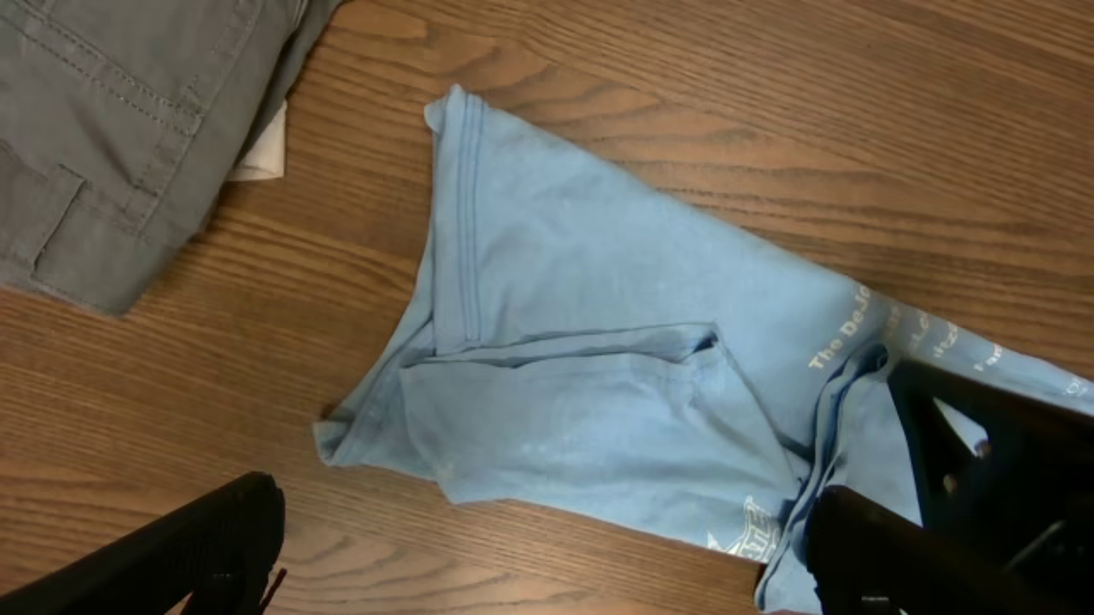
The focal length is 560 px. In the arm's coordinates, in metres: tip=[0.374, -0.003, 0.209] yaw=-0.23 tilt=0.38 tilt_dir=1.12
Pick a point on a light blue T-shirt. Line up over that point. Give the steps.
Light blue T-shirt: at (628, 374)
Spot straight below the gripper: (514, 338)
Offset right in the image ≈ 0.061 m
Offset up in the image ≈ -0.020 m
Image right, in the arm's axes = (cos(yaw), sin(yaw)) = (cos(-0.23), sin(-0.23)) = (0.974, -0.228)
Image up, in the arm's axes = (-sin(yaw), cos(yaw)) = (0.228, 0.974)
Move = offset right · image right + offset up · image up = 0.061 · (0.974, -0.228) + (-0.020) · (0.228, 0.974) = (0.055, -0.033) m
Goal = tip + move = (0.374, -0.003) + (0.055, -0.033) = (0.429, -0.036) m
Length of the move = √(0.055² + (-0.033)²) = 0.064 m
Lined up before moving (within 0.02 m)? 0.064 ≥ 0.02, so no
